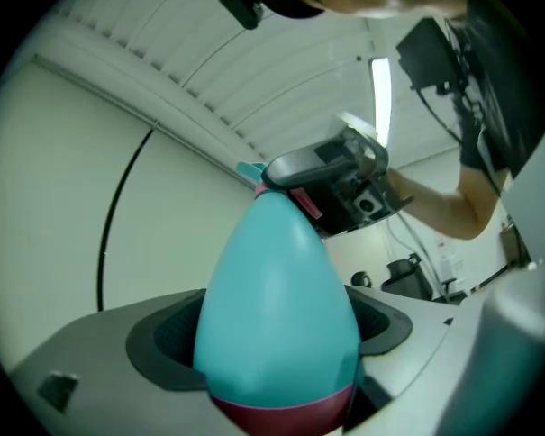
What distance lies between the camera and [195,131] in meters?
1.164

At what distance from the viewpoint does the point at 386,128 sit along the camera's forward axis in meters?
1.138

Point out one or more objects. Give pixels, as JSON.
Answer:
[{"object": "spray bottle", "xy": [279, 298]}]

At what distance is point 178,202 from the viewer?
101.8cm

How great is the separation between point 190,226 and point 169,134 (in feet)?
3.182

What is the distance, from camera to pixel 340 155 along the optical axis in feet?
0.364

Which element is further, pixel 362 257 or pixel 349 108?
pixel 362 257

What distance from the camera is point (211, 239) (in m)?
1.177

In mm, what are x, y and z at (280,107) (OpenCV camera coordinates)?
(90, -1290, 1341)

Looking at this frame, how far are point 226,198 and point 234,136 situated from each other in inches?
32.20

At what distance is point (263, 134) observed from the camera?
166.2 cm

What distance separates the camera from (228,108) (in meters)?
1.276

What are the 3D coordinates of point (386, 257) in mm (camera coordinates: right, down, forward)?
(1663, 568, 1602)

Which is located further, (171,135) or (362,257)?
(362,257)

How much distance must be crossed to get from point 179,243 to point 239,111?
5.004 ft

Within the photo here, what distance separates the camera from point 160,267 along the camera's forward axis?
0.744 meters

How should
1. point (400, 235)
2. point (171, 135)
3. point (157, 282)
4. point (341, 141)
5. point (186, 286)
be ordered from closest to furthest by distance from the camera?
point (341, 141) → point (157, 282) → point (186, 286) → point (171, 135) → point (400, 235)

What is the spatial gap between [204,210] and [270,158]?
4.422ft
